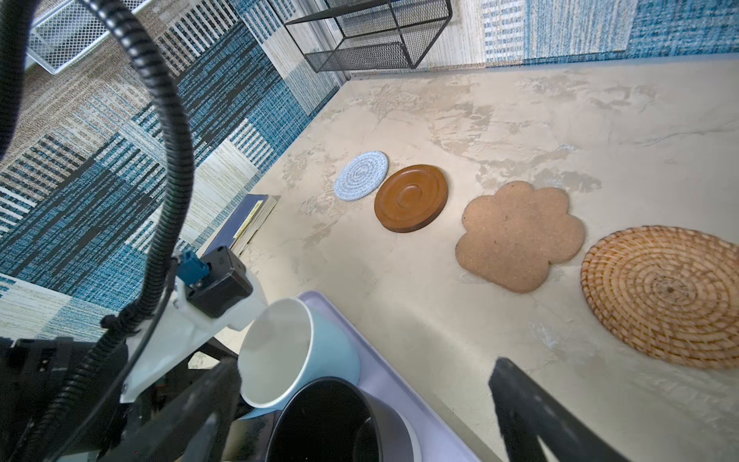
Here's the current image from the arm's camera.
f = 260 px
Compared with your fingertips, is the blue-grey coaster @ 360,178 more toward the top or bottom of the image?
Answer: Top
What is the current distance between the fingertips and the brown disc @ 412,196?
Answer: ~307 mm
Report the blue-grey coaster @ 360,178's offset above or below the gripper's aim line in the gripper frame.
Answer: Down 48 mm
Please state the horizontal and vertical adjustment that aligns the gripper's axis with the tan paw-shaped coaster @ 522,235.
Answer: Right 169 mm, down 43 mm
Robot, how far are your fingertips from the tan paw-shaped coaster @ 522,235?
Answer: ~250 mm
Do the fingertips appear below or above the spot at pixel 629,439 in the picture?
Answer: Above
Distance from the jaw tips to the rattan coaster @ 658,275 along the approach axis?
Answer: ~106 mm
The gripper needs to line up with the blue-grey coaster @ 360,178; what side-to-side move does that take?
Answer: Left 3 mm
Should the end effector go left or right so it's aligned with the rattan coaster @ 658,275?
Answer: Right
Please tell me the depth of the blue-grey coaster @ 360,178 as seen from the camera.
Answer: ~460 mm
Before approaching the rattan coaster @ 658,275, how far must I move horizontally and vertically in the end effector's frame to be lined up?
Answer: Right 238 mm, down 38 mm
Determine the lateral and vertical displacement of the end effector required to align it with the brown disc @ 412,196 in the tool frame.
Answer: Right 72 mm, down 45 mm
